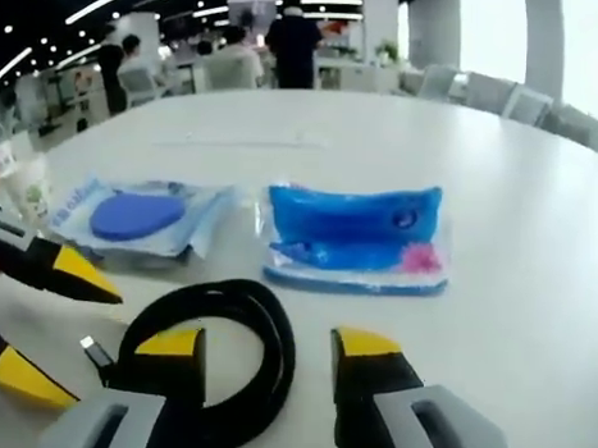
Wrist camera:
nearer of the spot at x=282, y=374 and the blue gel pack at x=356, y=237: the spot at x=282, y=374
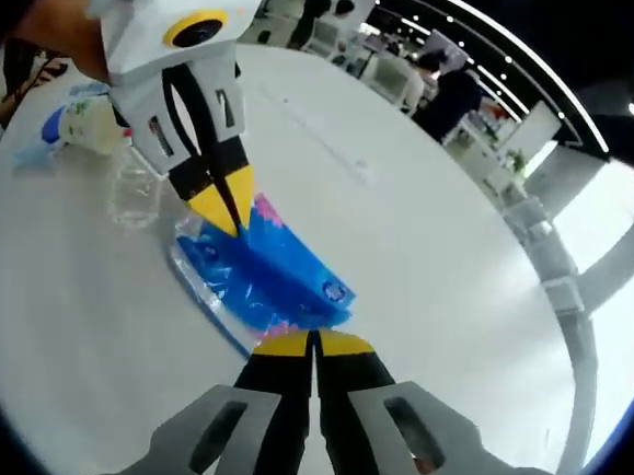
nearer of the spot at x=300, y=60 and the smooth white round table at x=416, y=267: the smooth white round table at x=416, y=267
